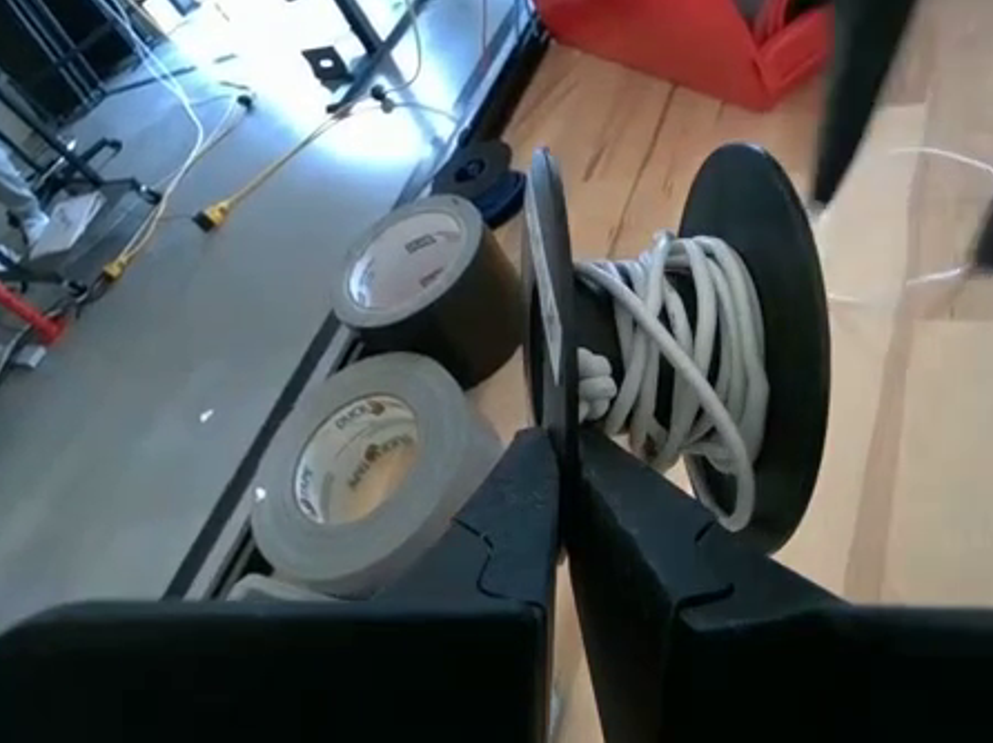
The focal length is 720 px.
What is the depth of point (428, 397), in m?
0.399
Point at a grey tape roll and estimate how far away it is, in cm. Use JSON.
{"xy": [381, 432], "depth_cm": 44.4}
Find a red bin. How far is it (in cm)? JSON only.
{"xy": [649, 16], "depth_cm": 51.8}
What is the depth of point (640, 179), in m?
0.511
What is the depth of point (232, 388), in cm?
217.2
